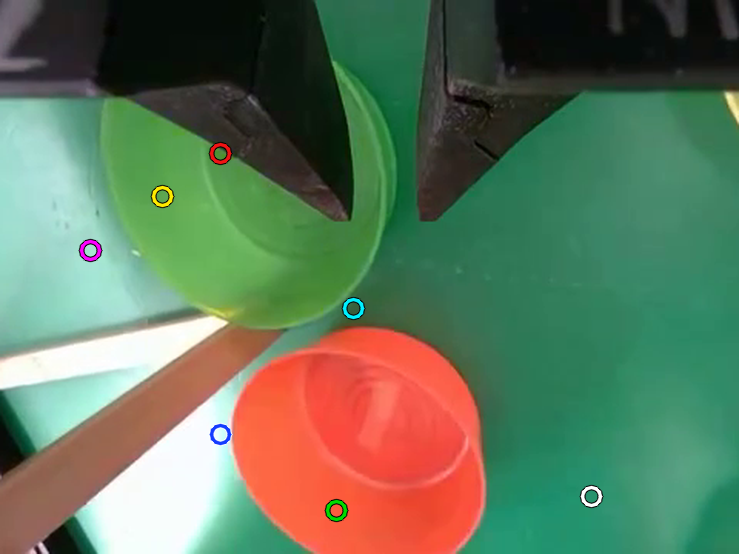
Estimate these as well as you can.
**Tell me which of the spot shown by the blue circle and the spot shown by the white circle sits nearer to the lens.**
the spot shown by the white circle

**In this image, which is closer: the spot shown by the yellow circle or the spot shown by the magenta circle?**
the spot shown by the yellow circle

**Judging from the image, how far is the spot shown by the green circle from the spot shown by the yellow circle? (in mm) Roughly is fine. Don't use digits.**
one hundred seventy-six millimetres

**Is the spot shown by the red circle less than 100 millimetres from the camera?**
no

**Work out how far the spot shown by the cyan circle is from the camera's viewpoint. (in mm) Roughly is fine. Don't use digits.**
two hundred forty-eight millimetres

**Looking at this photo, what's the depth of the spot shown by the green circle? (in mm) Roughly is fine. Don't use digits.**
two hundred sixty-six millimetres

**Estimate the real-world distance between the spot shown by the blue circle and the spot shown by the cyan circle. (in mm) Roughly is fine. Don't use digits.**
one hundred twenty-four millimetres

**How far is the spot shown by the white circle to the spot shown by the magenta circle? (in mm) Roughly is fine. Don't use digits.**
two hundred ninety-seven millimetres

